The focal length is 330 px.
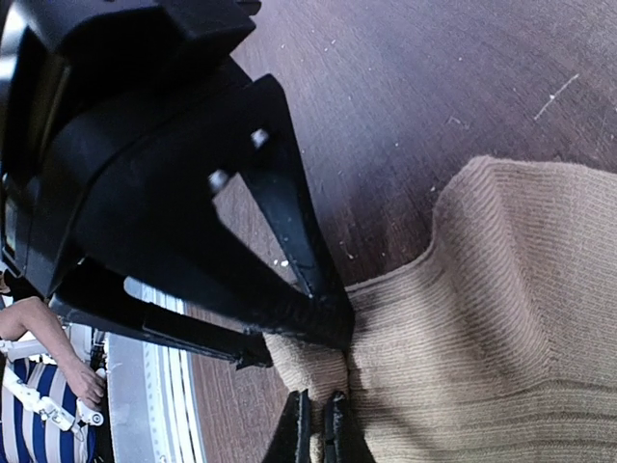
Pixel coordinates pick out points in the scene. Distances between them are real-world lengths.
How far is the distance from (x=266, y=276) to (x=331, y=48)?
12.8cm

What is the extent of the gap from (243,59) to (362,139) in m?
0.185

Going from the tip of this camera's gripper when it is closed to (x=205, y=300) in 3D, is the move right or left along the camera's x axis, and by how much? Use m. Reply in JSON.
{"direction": "left", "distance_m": 0.023}

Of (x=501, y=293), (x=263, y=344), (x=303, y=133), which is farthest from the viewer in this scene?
(x=303, y=133)

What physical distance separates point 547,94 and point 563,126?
0.035 feet

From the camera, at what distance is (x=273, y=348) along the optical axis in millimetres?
101

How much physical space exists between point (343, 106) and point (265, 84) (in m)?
0.057

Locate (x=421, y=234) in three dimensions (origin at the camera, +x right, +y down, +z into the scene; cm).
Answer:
(3.1, 0.2, 9.1)

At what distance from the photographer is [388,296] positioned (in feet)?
0.300

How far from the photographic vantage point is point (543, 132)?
2.61 inches

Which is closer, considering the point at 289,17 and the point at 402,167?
the point at 402,167

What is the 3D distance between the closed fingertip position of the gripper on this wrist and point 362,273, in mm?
45

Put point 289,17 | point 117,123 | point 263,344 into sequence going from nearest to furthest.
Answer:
1. point 117,123
2. point 263,344
3. point 289,17

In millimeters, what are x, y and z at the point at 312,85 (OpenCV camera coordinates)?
(0, -71, 152)

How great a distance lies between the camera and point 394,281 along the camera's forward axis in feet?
0.302

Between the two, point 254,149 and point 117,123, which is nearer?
point 117,123

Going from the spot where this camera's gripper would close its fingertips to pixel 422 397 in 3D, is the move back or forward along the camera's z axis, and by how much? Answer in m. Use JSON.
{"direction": "back", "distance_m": 0.019}

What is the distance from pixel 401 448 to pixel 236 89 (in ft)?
0.339

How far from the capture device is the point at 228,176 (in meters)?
0.073

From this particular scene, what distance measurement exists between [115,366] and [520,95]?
634 mm

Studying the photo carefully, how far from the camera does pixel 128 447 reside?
351mm

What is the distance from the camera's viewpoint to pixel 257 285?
0.066 metres

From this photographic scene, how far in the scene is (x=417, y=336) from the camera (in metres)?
0.079

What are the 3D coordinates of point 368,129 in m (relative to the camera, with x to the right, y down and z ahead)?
(0.020, -0.037, 0.116)

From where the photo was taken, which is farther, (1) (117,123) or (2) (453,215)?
(2) (453,215)

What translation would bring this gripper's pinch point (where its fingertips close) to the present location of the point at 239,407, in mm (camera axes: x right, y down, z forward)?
(-39, 36, 55)

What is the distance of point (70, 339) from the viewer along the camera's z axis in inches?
28.85
